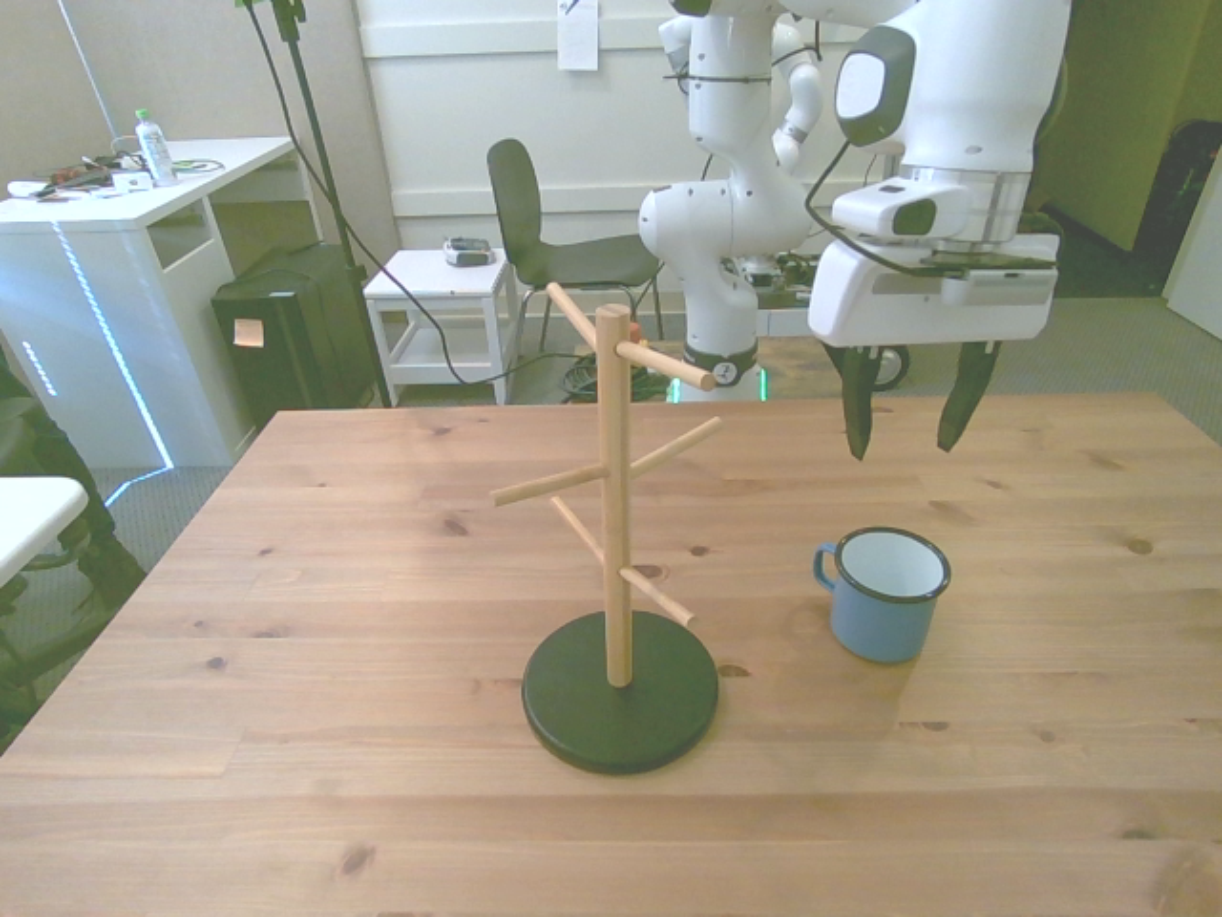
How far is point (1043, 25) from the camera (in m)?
0.467
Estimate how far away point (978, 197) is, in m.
0.507
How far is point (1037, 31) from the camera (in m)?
0.467
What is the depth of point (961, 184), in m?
0.506
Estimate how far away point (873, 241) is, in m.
0.517
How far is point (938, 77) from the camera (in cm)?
49.9
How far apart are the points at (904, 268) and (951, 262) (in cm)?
3.8
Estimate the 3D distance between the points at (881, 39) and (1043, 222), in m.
0.184
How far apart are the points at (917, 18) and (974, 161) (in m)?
0.117
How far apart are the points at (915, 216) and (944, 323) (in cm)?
9.7
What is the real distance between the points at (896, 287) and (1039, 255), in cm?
12.2
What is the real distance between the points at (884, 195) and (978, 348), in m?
0.158
